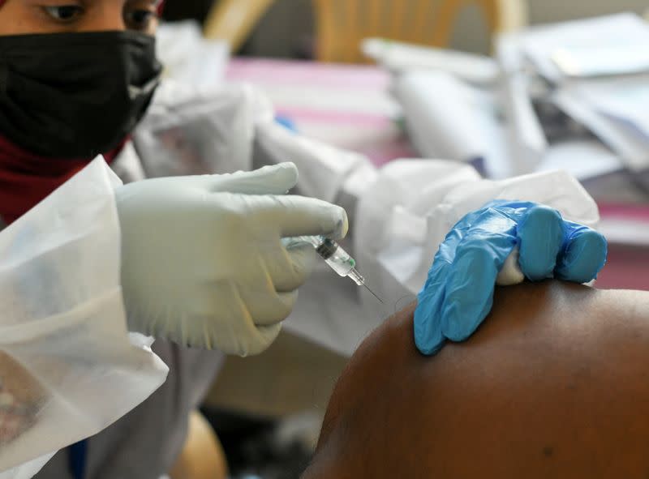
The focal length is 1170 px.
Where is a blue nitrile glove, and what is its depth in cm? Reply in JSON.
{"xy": [487, 257], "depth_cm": 68.0}
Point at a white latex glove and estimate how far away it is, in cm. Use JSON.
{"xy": [218, 255], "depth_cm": 67.9}
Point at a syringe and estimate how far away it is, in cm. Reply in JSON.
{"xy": [337, 258], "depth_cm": 74.2}
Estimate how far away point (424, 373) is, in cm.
68.4
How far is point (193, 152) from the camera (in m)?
1.09
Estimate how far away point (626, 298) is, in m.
0.69
